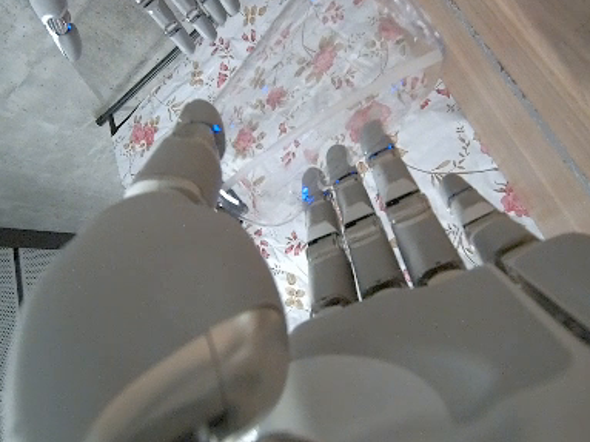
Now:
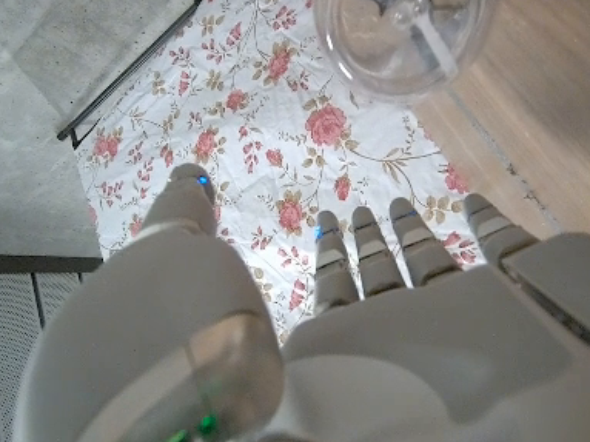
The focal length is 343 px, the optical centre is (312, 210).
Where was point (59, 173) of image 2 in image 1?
[96, 156]
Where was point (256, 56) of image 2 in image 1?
[301, 52]
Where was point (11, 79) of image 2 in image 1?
[54, 64]
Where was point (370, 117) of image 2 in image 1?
[420, 125]
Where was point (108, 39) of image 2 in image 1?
[149, 26]
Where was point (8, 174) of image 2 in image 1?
[49, 156]
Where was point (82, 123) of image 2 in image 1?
[120, 109]
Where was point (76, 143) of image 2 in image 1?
[114, 129]
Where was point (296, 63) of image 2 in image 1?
[343, 59]
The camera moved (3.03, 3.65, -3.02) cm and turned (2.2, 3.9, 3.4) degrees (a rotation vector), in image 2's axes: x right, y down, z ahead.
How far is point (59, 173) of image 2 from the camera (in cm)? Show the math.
Match in image 1: (96, 156)
Lens distortion: small
With the camera's turn undone = (96, 156) rotated by (-2.2, -3.9, -3.4) degrees = (60, 181)
Parallax in y = 181 - 173 = 8 px, too small to triangulate
Depth by eye ≈ 119.8 cm
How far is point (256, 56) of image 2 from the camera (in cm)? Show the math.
Match in image 1: (301, 52)
Lens distortion: small, but non-square pixels can throw off triangulation
Depth by eye ≈ 78.6 cm
